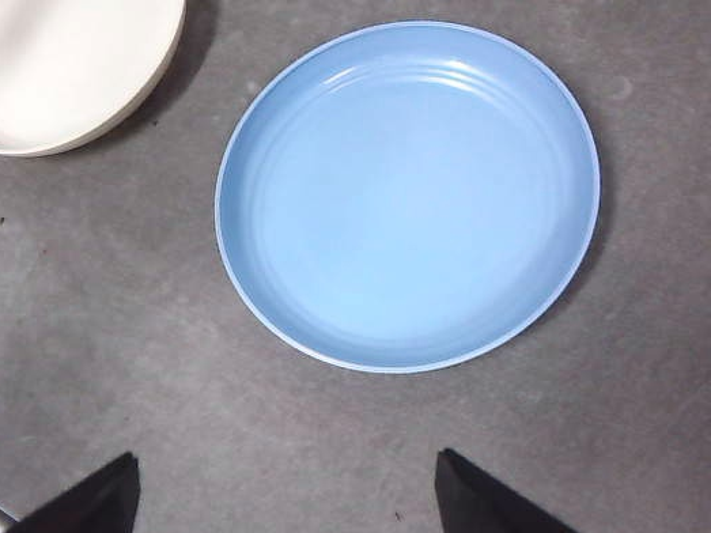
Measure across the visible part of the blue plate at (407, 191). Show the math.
Actual size ≈ 19.9 cm
Edge pixels: (216, 197), (598, 197)
Apparent size = 598 − 216 = 382 px
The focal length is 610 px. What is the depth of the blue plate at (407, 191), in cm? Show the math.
Distance from the camera = focal length × actual size ÷ apparent size = 610 × 19.9 ÷ 382 = 31.8 cm
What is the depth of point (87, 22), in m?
0.429
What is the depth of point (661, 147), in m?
0.324
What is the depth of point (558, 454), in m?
0.299
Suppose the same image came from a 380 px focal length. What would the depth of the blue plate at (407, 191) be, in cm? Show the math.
Distance from the camera = focal length × actual size ÷ apparent size = 380 × 19.9 ÷ 382 = 19.8 cm
